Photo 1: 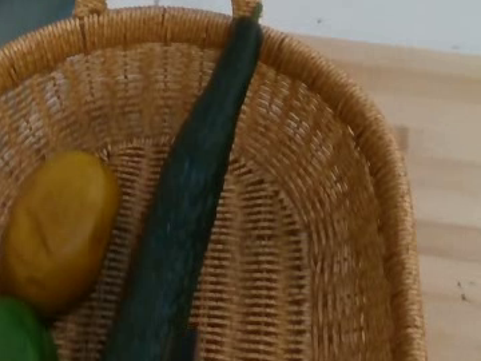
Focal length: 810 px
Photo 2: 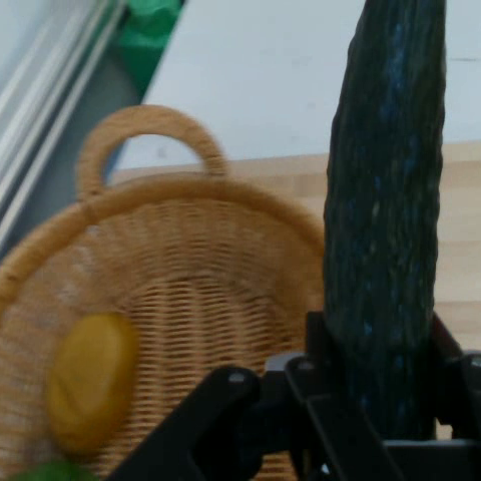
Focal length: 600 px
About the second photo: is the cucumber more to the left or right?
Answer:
right
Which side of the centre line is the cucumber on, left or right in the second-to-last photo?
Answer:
left
